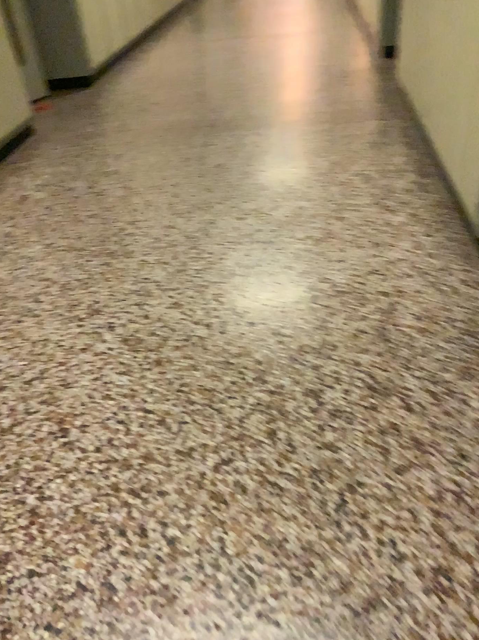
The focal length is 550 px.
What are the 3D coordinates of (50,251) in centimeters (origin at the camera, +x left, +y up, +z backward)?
(89, 33, -262)

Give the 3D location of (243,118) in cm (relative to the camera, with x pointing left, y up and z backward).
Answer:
(-3, 149, -407)

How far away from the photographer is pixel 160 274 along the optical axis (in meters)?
2.34

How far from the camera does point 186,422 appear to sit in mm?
1655

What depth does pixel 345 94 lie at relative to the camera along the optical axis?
4.29 meters

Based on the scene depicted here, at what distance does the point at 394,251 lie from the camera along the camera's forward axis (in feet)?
7.63

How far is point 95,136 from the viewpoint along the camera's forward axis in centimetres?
399

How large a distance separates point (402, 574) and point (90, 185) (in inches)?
107

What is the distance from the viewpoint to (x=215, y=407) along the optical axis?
1694mm

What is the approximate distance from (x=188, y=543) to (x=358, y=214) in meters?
1.79

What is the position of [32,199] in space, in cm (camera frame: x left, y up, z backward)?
(119, 69, -317)

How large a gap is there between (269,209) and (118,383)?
1332mm

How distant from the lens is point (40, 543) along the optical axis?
137cm

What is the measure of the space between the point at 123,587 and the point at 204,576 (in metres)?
0.18

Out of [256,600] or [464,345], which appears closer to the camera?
[256,600]

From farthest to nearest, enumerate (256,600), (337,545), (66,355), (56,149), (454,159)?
(56,149) > (454,159) > (66,355) > (337,545) > (256,600)

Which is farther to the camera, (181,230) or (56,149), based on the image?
(56,149)

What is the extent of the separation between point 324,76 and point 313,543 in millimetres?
4405

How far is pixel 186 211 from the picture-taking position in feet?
9.25

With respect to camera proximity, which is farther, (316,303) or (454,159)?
(454,159)

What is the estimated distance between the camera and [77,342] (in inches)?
79.3

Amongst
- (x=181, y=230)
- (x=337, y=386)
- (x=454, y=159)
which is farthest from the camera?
(x=181, y=230)

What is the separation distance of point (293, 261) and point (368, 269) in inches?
12.5
